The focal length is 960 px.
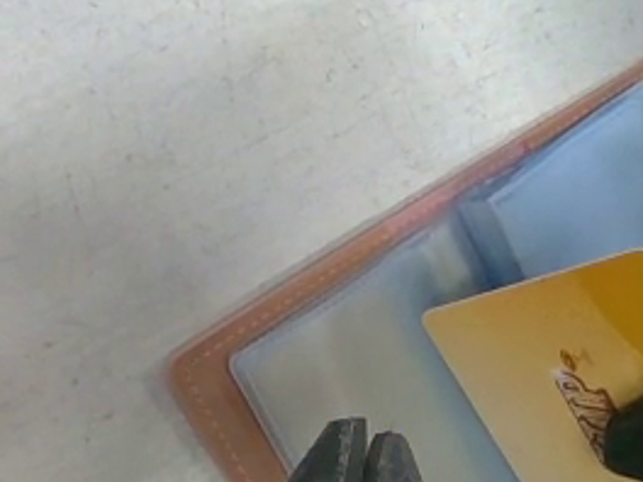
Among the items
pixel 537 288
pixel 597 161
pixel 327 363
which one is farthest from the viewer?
pixel 597 161

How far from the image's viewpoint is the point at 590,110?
240 mm

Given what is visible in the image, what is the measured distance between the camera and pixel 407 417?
0.220 meters

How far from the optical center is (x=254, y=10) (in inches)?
8.11

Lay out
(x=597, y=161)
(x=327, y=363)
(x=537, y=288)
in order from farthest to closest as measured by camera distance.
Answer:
(x=597, y=161)
(x=327, y=363)
(x=537, y=288)

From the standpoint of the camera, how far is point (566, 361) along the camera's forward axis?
194mm

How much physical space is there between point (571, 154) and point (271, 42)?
0.252 ft

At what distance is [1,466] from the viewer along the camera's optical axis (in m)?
0.189

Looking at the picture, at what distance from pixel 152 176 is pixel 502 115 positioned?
86 millimetres

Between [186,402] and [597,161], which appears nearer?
[186,402]

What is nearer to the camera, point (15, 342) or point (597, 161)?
point (15, 342)

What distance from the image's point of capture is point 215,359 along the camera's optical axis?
0.202 meters

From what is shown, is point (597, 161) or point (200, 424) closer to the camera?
point (200, 424)

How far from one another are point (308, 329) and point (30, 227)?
6.0cm

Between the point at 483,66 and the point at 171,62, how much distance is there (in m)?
0.074

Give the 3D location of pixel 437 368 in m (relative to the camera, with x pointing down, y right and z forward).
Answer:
(0.030, 0.027, 0.222)

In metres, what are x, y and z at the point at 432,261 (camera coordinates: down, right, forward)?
(0.005, 0.026, 0.219)

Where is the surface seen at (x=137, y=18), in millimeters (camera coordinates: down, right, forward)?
(-43, -36, 197)

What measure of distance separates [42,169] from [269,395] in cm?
6.5

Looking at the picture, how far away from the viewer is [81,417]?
0.195 meters

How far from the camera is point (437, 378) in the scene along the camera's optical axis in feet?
0.730

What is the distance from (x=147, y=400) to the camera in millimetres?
200

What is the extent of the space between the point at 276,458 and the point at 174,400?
2.6 centimetres
